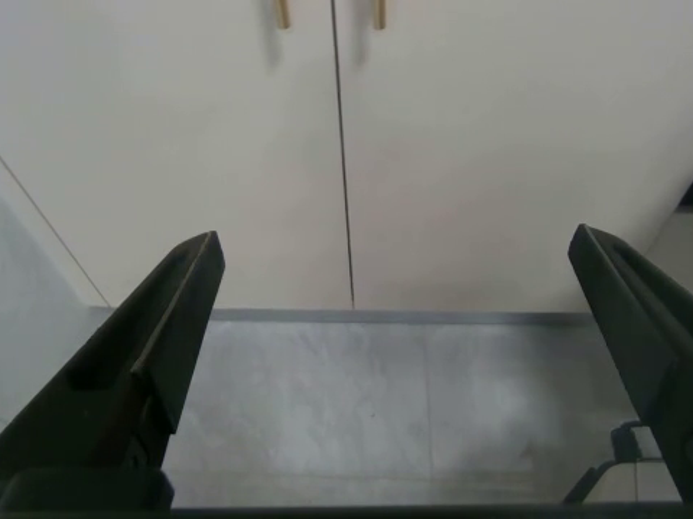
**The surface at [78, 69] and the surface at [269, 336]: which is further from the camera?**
The surface at [269, 336]

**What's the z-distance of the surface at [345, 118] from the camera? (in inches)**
19.0 inches

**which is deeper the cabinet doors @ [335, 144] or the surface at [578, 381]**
The surface at [578, 381]

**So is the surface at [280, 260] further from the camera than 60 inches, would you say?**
No

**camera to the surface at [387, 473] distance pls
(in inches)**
26.0 inches

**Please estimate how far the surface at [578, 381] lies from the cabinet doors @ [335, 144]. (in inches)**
21.6 inches

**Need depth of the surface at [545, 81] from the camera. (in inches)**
17.4 inches

